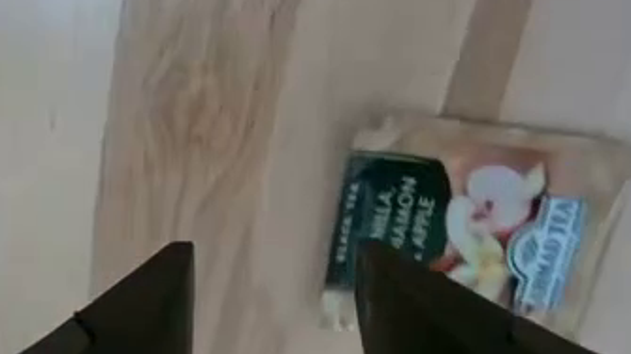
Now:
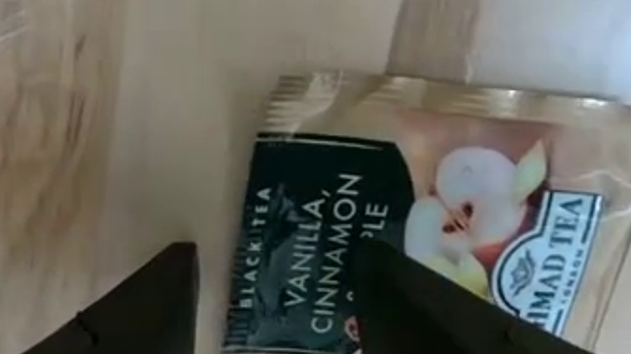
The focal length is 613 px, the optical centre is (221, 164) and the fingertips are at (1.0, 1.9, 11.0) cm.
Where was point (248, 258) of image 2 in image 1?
[343, 228]
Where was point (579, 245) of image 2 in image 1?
[570, 234]
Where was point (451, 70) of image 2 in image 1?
[488, 112]
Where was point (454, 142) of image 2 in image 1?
[480, 161]
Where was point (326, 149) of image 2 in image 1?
[394, 162]
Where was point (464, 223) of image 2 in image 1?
[486, 214]
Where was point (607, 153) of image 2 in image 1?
[589, 172]
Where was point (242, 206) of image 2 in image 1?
[340, 193]
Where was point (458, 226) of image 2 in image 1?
[482, 216]
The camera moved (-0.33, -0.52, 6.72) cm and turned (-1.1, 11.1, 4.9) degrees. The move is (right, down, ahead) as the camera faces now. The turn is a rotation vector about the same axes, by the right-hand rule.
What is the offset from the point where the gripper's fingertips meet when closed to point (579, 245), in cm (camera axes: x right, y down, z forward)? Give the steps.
In image 1: (570, 234)
Lens distortion: small
Without the rotation = (570, 234) rotated by (1.1, -11.1, -4.9) degrees = (430, 194)
Disparity in x = 430 - 579 = -149 px
Pixels from centre = 430 - 221 = 209 px
Depth = (focal length * move right - pixels from centre * move ahead) / disparity = (613 * (-0.33) - 209 * 6.72) / (-149) = (-202.29 - 1404.48) / (-149) = -1606.77 / (-149) = 10.8 cm
Right of the camera = (x - centre x) * depth / focal length = (579 - 221) * 10.8 / 613 = 6.3 cm
Down from the camera = (y - centre y) * depth / focal length = (245 - 164) * 10.8 / 613 = 1.4 cm
Offset = (right, down, depth) - fingertips = (6.3, 1.4, 10.8) - (1.0, 1.9, 11.0) = (5.3, -0.5, -0.2) cm
Would the fingertips close on that exact spot? no
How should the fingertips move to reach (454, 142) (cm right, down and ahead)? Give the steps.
In image 1: (480, 161)
Lens distortion: small
Without the rotation = (480, 161) rotated by (1.1, -11.1, -4.9) degrees = (348, 134)
Disparity in x = 348 - 454 = -106 px
Pixels from centre = 348 - 221 = 127 px
Depth = (focal length * move right - pixels from centre * move ahead) / disparity = (613 * (-0.33) - 127 * 6.72) / (-106) = (-202.29 - 853.44) / (-106) = -1055.73 / (-106) = 10.0 cm
Right of the camera = (x - centre x) * depth / focal length = (454 - 221) * 10.0 / 613 = 3.8 cm
Down from the camera = (y - centre y) * depth / focal length = (142 - 164) * 10.0 / 613 = -0.4 cm
Offset = (right, down, depth) - fingertips = (3.8, -0.4, 10.0) - (1.0, 1.9, 11.0) = (2.8, -2.3, -1.0) cm
Would the fingertips close on that exact spot? no
